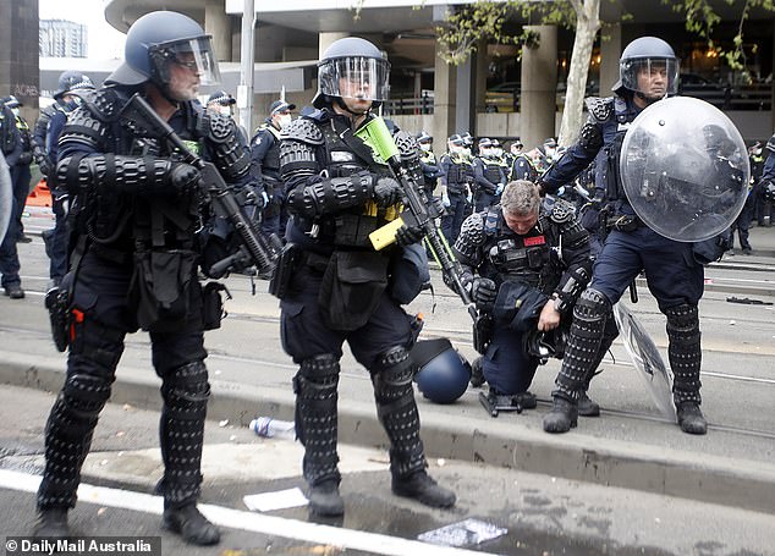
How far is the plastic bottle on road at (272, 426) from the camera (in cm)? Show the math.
Edge pixels: (248, 426), (294, 429)
Physical size ≈ 24.5 cm
Size in pixels = √((294 - 248)² + (429 - 426)²) = 46 px
Focal length ≈ 1000 px
Distance = focal length × physical size / size in pixels = 1000 × 24.5 / 46 = 532.6 cm
